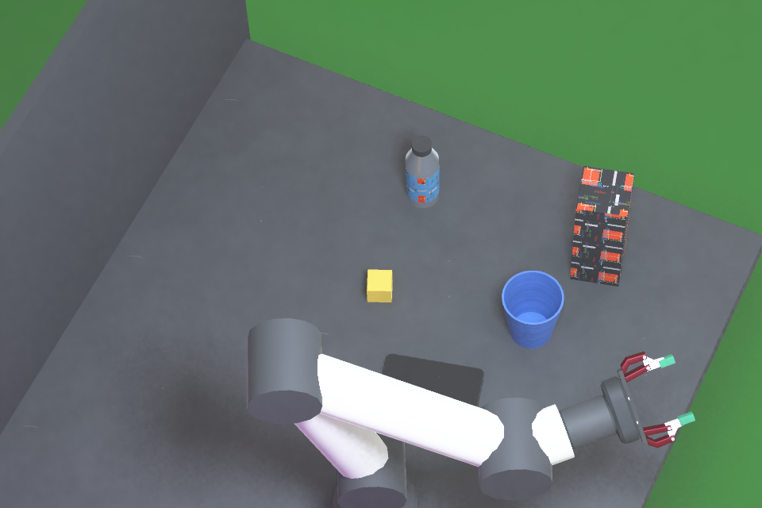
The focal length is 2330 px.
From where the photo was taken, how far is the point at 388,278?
346.0 cm

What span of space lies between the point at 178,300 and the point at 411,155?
1.350 ft

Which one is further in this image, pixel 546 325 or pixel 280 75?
pixel 280 75

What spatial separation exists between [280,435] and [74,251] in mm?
402

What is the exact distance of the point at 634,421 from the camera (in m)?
2.982

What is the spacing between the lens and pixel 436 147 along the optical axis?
142.49 inches

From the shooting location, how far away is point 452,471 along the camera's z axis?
3337mm

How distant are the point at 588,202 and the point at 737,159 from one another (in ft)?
4.506

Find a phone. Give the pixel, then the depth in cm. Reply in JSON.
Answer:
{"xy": [437, 377], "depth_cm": 340.5}

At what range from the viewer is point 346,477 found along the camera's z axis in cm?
314.0

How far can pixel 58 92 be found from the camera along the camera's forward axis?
10.248ft

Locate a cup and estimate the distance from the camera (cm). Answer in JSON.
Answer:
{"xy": [532, 307], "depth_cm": 345.2}

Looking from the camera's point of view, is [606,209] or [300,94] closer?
[606,209]

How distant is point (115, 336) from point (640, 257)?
2.613 ft

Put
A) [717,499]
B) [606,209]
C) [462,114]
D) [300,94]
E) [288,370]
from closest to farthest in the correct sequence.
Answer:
[288,370] → [606,209] → [300,94] → [717,499] → [462,114]

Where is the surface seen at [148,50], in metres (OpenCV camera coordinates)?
(-0.336, -0.294, 3.367)

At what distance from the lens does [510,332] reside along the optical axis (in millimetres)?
3424

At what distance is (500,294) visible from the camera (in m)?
3.482

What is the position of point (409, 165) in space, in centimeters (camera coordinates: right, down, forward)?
(4.2, -13.2, 348.2)
